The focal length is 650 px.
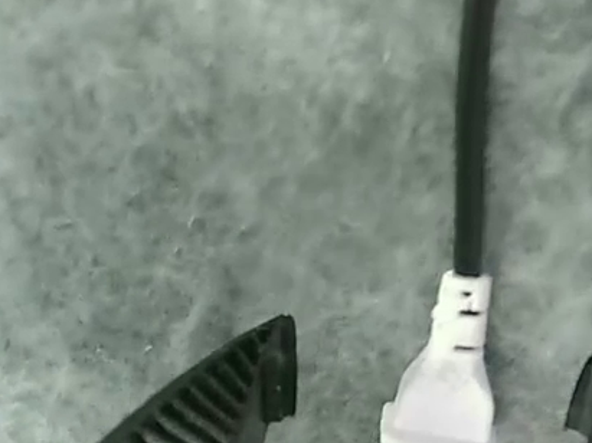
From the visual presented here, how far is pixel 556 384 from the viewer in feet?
0.424

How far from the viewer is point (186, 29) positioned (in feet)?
0.427

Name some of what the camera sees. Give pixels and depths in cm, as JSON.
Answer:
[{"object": "white two-prong plug", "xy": [444, 413], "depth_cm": 12.6}, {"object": "grey mat", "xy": [92, 107], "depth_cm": 14.0}]

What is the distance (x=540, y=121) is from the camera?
0.117 m

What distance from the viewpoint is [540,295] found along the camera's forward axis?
0.411 feet

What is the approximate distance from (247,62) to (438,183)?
0.145 feet

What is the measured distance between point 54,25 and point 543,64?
9.6 cm

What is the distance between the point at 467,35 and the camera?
116mm

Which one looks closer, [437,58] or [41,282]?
[437,58]

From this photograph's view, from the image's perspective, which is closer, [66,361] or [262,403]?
[262,403]

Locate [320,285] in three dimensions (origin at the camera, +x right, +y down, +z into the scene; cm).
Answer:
(0.5, 1.4, 13.7)

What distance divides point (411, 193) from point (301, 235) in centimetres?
2.5

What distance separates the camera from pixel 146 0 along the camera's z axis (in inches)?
5.15

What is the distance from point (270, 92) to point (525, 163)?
0.168 feet

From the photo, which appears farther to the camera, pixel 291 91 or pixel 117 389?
pixel 117 389

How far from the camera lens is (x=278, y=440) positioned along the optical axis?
150 mm

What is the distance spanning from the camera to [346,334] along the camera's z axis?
13.9 cm

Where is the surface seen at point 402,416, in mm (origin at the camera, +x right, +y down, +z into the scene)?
(21, 39, 128)
